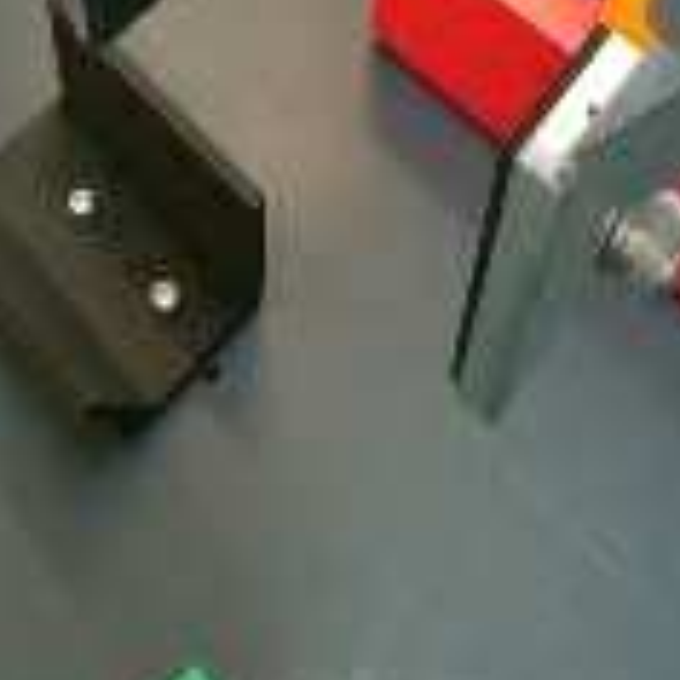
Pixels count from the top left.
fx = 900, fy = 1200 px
How far off is the spot at (469, 521) from whoever took this picture? I need it in mm. Format: JSON

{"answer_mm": 328}

The spot at (400, 383): more than 700 millimeters from the lens or not? Format: JSON

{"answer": false}

Distance of the spot at (112, 360) from the lens? I need it in mm. Format: JSON

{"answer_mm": 329}

